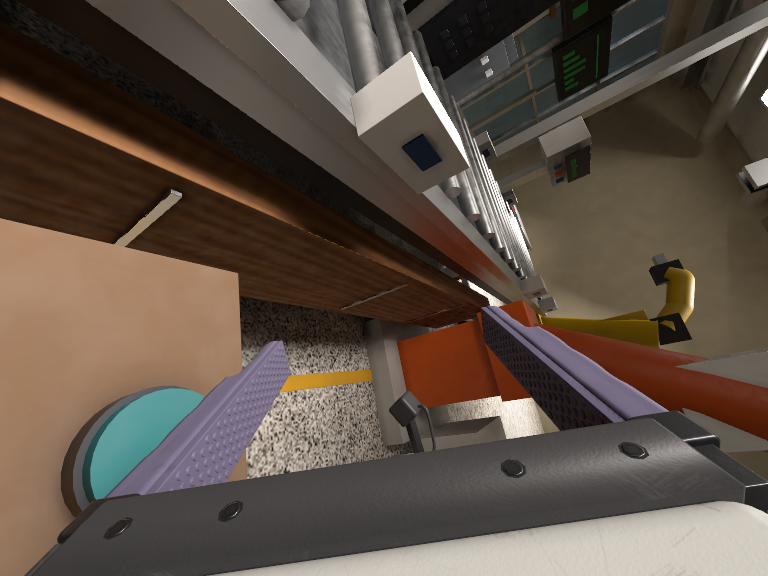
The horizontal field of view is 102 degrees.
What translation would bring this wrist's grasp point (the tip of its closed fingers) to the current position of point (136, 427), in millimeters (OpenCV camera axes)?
(-197, 76, 45)

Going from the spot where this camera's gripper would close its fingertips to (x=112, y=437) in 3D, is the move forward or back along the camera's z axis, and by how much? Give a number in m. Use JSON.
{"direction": "forward", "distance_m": 0.031}

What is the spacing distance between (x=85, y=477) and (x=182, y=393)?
0.079 m

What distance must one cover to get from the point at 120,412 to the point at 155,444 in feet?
0.124

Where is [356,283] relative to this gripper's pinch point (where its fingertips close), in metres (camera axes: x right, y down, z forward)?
(-0.107, -0.052, 1.019)

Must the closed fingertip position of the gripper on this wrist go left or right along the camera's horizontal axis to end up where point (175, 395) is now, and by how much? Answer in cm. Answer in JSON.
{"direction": "left", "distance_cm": 18.6}

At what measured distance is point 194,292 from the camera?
0.366 m

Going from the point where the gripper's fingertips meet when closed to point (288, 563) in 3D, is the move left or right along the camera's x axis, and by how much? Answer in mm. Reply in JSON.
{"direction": "left", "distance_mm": 16}

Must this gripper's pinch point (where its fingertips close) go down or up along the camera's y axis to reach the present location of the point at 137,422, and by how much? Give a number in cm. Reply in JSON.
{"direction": "down", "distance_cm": 7.3}

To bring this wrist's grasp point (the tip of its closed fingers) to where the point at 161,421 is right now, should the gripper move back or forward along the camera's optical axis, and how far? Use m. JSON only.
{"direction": "forward", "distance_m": 0.060}

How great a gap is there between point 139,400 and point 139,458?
4.4cm

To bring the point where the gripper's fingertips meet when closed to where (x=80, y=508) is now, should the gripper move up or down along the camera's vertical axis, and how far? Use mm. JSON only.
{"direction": "down", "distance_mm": 121}

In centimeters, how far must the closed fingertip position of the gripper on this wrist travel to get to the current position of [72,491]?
24.7

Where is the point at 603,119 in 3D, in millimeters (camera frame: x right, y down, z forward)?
(4631, -3555, 6630)

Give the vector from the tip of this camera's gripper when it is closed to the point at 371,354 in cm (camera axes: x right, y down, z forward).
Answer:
(-8.1, 39.5, 182.6)

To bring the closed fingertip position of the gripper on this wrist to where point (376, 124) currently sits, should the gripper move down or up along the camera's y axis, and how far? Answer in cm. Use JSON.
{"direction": "up", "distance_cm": 33.3}

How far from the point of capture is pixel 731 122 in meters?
5.449

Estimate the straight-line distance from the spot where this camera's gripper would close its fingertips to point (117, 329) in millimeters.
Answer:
264

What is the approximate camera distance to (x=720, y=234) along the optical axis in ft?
17.603

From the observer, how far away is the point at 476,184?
1.535 meters
